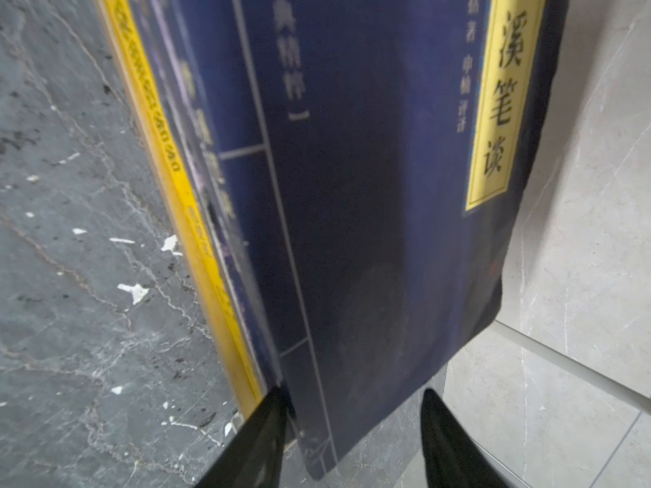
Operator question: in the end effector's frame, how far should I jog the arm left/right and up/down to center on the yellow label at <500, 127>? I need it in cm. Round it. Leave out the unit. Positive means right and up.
5, 8

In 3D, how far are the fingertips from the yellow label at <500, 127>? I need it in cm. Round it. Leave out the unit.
10

